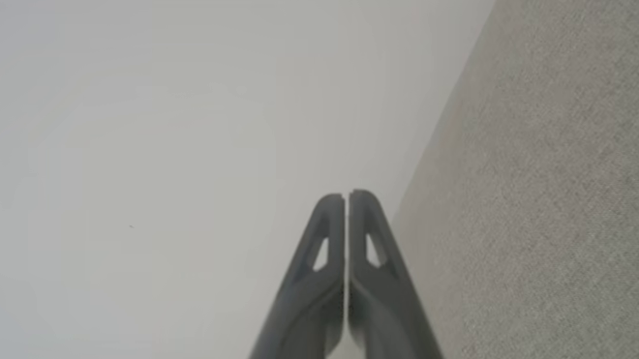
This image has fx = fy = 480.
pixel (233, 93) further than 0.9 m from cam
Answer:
No.
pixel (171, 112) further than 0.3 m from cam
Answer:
Yes.
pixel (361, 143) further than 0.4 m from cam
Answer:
Yes.
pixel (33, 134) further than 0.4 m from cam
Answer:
Yes.
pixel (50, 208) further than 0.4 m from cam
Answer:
Yes.
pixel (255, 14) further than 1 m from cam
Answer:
No.
